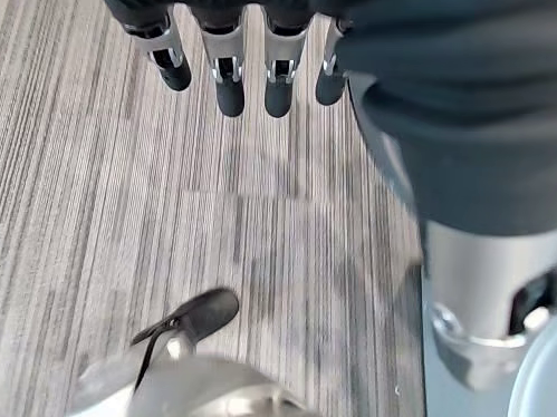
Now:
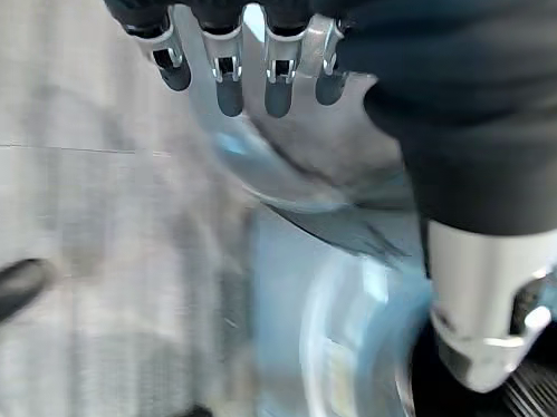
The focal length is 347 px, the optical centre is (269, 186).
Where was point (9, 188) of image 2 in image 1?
[208, 227]
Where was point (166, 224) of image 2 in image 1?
[330, 268]
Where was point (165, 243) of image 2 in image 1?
[329, 287]
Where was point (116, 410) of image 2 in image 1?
out of view
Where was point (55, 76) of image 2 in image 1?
[245, 136]
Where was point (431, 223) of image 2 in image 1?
on the gripper
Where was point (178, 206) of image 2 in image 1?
[341, 252]
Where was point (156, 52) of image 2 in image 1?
on the gripper
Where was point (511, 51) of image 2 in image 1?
on the gripper
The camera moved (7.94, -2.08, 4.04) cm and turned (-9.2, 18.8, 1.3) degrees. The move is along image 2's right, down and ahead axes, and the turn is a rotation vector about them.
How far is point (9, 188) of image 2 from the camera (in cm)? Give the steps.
In image 1: (208, 227)
Lens distortion: small
Corrected for the turn = (208, 227) rotated by (9.2, -18.8, -1.3) degrees = (80, 175)
Parallax in x = 80 - 9 = 71 px
Pixels from centre = 80 - 269 = -189 px
Depth = (focal length * move right - pixels from centre * move ahead) / parallax = (347 * 7.94 - (-189) * 4.04) / 71 = (2755.18 - (-763.56)) / 71 = 3518.74 / 71 = 49.6 cm
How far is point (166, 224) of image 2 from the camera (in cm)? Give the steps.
In image 1: (330, 268)
Lens distortion: small
Corrected for the turn = (330, 268) rotated by (9.2, -18.8, -1.3) degrees = (216, 210)
Parallax in x = 216 - 166 = 50 px
Pixels from centre = 216 - 269 = -53 px
Depth = (focal length * move right - pixels from centre * move ahead) / parallax = (347 * 7.94 - (-53) * 4.04) / 50 = (2755.18 - (-214.12)) / 50 = 2969.3 / 50 = 59.4 cm
